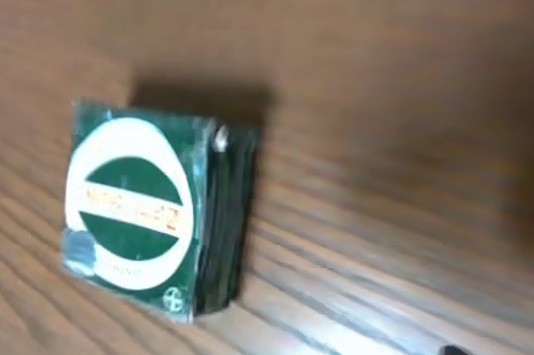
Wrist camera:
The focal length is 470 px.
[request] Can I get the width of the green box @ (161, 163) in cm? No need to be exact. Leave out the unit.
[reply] 6
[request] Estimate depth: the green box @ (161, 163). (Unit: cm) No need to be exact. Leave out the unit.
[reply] 14
